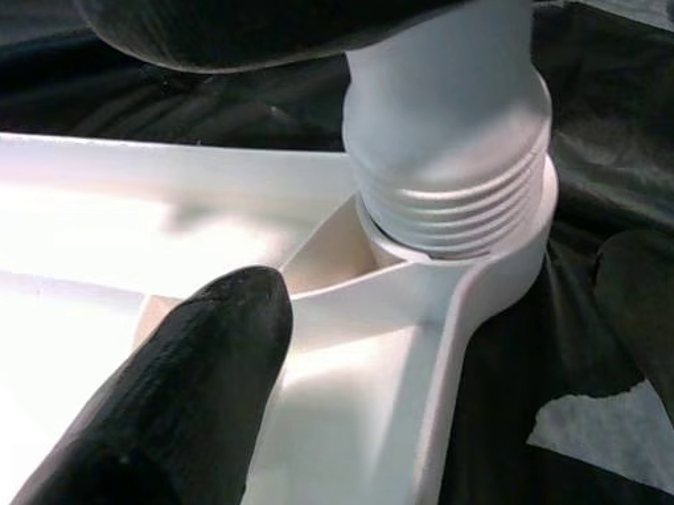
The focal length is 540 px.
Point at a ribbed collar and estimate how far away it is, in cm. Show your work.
Pixel: (448, 176)
Endpoints: (344, 140), (551, 110)
Size in the image = sqrt((551 - 344)^2 + (140 - 110)^2) = 209 px
True size ≈ 4.4 cm
Depth = focal length * true size / size in the image = 540 * 4.4 / 209 = 11.4 cm
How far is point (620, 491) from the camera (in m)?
0.122
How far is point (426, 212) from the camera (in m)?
0.115
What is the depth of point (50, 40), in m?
0.245
